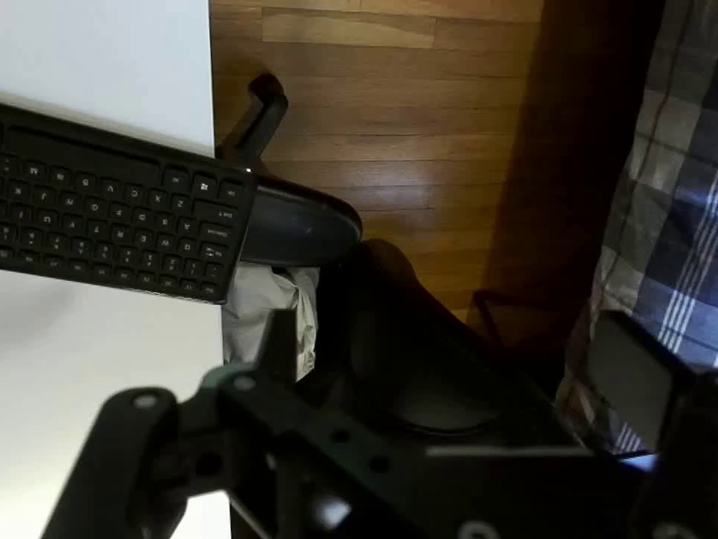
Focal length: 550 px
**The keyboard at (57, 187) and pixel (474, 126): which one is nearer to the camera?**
keyboard at (57, 187)

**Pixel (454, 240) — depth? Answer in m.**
1.52

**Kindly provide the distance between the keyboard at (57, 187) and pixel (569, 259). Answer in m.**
1.50

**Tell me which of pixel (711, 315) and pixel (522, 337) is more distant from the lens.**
pixel (522, 337)

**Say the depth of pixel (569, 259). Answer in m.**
1.66

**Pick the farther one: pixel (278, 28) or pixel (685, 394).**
pixel (278, 28)

